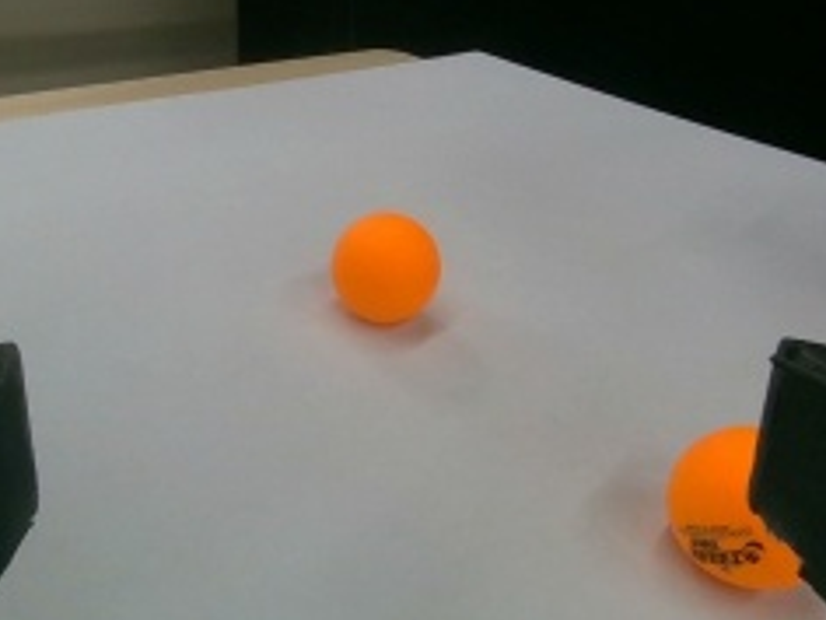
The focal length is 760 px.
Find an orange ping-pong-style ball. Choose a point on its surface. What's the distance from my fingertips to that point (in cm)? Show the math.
Where the fingertips would meet: at (380, 372), depth: about 11.4 cm
Orange ping-pong-style ball: at (726, 537), depth: about 17.8 cm
Ahead = object depth - fingertip depth = 17.8 - 11.4 = 6.4 cm
Right of the fingertips: about 8.7 cm
Down from the fingertips: about 4.3 cm
Distance = sqrt(ahead^2 + right^2 + down^2) = sqrt(6.4^2 + 8.7^2 + 4.3^2) = 11.6 cm
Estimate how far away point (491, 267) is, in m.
0.328
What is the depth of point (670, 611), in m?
0.186
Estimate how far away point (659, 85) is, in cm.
95.3
